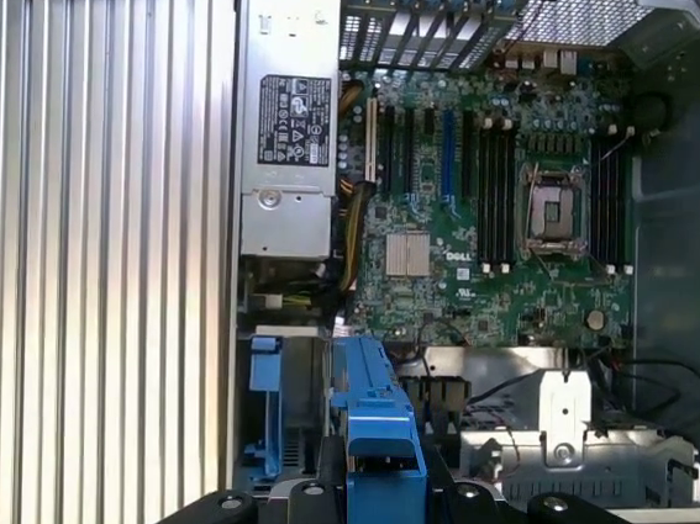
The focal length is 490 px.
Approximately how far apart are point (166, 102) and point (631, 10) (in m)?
0.437

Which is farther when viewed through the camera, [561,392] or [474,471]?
[561,392]

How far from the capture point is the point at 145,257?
49.8 cm

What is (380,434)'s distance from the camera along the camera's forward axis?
11.4 cm

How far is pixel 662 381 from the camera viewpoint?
0.479 metres

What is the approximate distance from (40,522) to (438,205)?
0.521m

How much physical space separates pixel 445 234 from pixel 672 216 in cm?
21.8

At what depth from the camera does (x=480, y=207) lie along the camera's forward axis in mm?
508

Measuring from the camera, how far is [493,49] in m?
0.463

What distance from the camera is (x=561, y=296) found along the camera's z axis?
518 millimetres

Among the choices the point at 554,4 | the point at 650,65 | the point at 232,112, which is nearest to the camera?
the point at 232,112

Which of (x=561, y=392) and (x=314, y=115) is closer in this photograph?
(x=314, y=115)

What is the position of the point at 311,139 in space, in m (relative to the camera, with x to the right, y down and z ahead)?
(-0.027, -0.087, 0.346)

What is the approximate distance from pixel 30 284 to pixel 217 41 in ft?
1.040

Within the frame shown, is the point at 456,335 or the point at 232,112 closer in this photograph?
the point at 232,112

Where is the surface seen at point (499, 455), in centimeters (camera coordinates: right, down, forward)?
(11.2, 14.5, 36.3)

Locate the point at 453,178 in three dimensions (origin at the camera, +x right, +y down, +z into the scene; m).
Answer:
(0.108, -0.087, 0.507)

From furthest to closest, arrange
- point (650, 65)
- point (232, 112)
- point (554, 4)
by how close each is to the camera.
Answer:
point (650, 65), point (554, 4), point (232, 112)

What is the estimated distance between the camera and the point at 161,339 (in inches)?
19.62

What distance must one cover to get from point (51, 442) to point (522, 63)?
0.621 metres

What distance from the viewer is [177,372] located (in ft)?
1.632

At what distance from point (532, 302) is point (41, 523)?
1.820 feet

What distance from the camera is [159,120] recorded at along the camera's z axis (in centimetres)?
50.0
